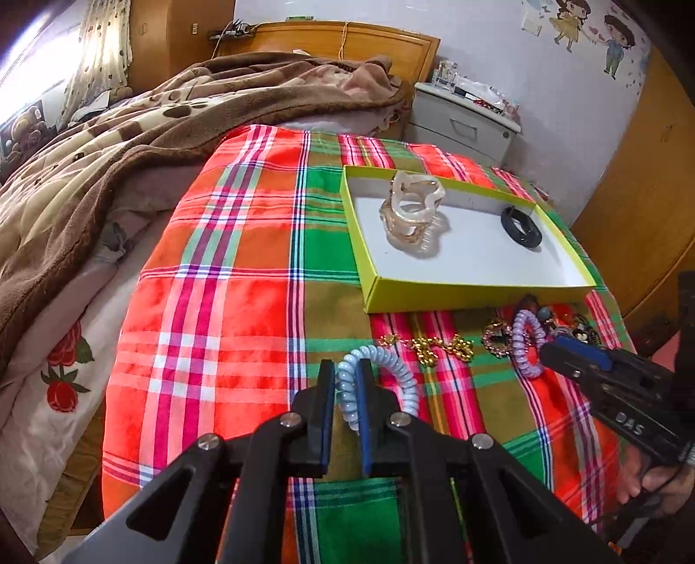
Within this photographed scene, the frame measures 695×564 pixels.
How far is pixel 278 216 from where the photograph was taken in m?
0.22

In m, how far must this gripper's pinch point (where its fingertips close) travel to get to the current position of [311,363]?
0.03

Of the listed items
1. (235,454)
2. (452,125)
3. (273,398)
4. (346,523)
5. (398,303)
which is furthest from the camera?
(452,125)

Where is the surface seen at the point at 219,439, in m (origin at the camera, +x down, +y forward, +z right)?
(0.043, 0.067, -0.038)

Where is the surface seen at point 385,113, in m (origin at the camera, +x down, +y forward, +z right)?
(-0.575, 0.682, 0.129)

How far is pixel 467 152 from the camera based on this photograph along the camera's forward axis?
0.80m

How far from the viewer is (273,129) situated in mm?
332

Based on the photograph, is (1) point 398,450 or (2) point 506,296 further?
(2) point 506,296

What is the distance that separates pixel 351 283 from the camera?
0.19 meters

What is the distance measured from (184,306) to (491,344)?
0.720ft

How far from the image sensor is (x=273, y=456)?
0.06 meters

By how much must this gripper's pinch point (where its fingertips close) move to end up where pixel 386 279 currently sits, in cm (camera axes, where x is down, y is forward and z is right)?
(-4.5, 1.9, 2.4)

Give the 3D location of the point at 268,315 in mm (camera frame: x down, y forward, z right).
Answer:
(11, 163, -47)

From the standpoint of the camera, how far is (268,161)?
27.6 cm

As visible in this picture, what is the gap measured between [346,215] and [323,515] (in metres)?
0.21

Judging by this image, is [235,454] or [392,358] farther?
[392,358]

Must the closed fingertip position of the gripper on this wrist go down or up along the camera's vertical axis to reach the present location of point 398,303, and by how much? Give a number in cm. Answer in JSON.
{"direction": "up", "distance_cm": 3.1}

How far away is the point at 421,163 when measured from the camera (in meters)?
0.33

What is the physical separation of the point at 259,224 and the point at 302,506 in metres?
0.21

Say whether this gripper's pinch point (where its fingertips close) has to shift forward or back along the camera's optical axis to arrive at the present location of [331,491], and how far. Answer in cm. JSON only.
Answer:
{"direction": "back", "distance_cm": 2.4}

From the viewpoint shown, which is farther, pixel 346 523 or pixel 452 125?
pixel 452 125

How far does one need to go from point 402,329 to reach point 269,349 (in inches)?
3.42

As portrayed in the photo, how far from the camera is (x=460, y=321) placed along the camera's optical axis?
187mm

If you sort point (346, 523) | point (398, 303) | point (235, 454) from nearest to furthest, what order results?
point (235, 454) → point (346, 523) → point (398, 303)

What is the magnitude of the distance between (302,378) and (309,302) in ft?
0.17

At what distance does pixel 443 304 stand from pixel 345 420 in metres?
0.10

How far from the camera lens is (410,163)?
319 mm
